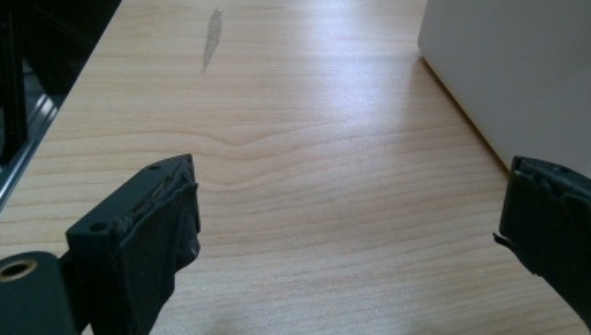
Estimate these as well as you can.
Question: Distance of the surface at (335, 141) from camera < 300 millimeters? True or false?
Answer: true

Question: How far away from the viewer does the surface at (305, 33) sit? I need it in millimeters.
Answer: 258 millimeters

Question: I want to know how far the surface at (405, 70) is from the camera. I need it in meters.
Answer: 0.228 meters

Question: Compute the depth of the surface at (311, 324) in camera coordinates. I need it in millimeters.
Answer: 114 millimeters

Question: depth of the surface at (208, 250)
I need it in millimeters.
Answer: 131 millimeters

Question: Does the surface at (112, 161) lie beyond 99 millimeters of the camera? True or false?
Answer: true

